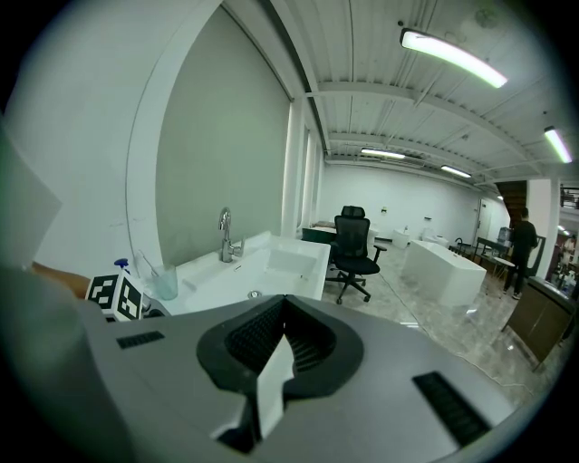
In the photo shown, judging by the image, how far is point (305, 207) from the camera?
2657mm

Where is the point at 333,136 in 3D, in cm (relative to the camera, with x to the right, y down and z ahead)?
(110.0, -234.2, 287.7)

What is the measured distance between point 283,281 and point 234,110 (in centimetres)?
114.5

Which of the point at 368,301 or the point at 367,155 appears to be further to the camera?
the point at 367,155

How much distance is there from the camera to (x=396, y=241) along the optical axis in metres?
3.660

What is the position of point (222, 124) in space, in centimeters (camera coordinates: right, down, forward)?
(-41.4, -66.1, 66.3)

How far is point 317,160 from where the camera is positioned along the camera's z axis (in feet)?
10.120

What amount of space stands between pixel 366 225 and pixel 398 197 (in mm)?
3222

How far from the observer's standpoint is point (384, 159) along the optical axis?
3385 millimetres

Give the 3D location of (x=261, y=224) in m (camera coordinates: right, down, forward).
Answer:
(-0.282, -0.073, 1.351)

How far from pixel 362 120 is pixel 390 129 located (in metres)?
0.670

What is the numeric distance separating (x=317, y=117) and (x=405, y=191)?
3569mm

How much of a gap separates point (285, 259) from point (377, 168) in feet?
15.112

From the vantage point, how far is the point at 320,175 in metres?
3.397

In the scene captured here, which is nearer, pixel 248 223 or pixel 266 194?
pixel 248 223

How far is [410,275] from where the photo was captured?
1.931 meters

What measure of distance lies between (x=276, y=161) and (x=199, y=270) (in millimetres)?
1371

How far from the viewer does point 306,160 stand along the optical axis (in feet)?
8.172

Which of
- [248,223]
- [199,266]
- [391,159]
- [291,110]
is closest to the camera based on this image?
[199,266]

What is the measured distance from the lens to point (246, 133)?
35.07 inches

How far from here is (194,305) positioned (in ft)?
1.174

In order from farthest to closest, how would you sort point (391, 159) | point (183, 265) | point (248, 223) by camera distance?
point (391, 159) → point (248, 223) → point (183, 265)

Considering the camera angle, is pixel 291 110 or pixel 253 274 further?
pixel 291 110
